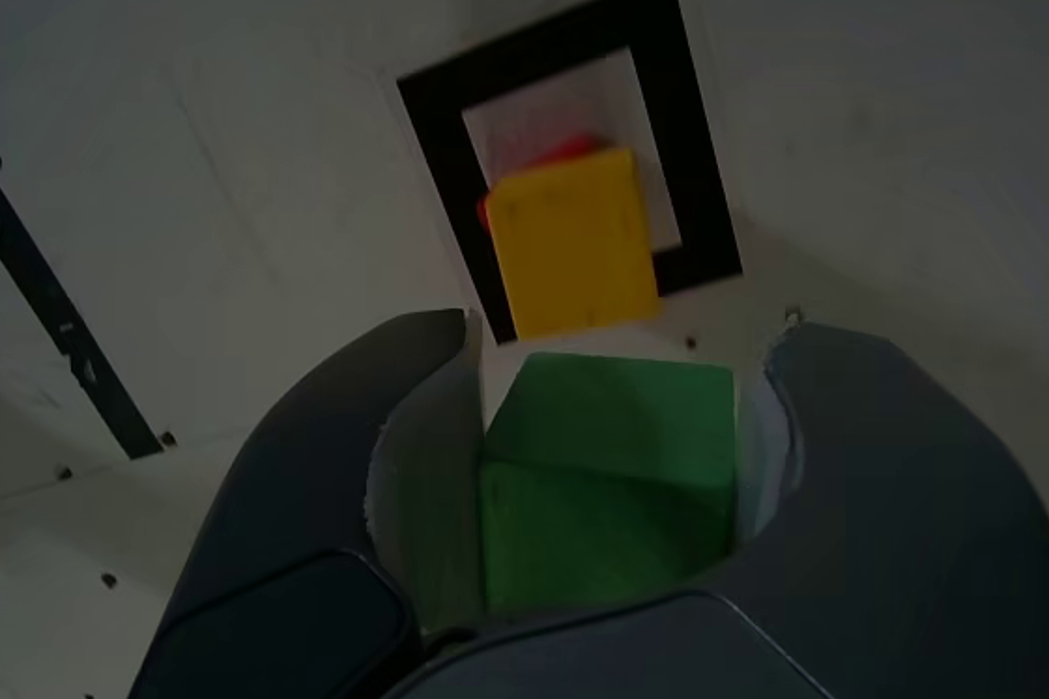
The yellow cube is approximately 4.7 cm in width.
